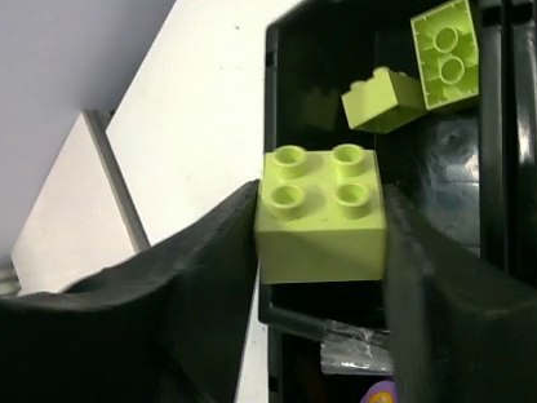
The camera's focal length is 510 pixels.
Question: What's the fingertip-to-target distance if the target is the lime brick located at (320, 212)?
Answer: The gap from the gripper tips to the lime brick located at (320, 212) is around 1.9 centimetres.

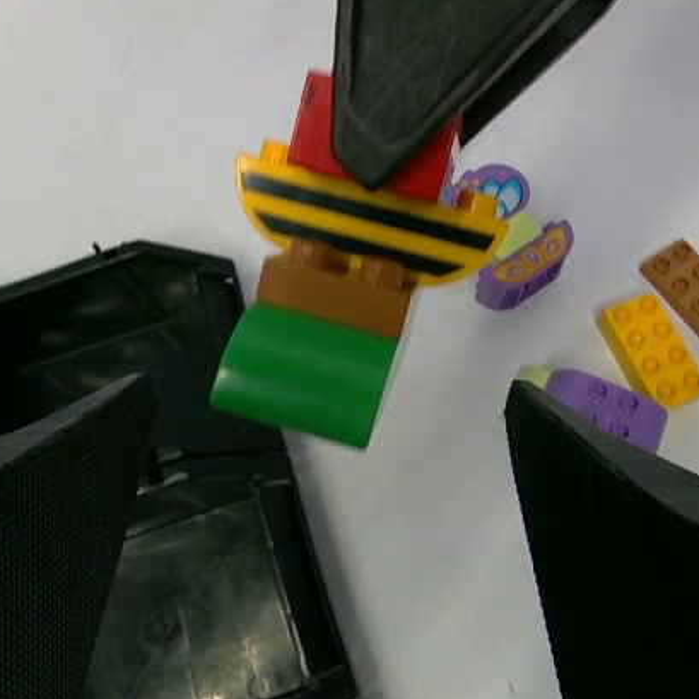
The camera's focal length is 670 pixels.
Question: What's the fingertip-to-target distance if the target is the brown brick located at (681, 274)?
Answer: The gap from the gripper tips to the brown brick located at (681, 274) is around 31.8 centimetres.

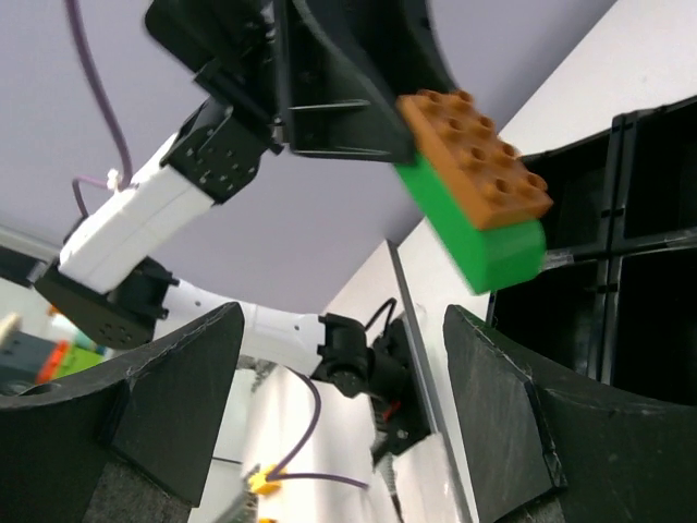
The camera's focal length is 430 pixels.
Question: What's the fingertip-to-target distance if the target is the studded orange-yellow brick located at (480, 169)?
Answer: The gap from the gripper tips to the studded orange-yellow brick located at (480, 169) is around 7.3 centimetres.

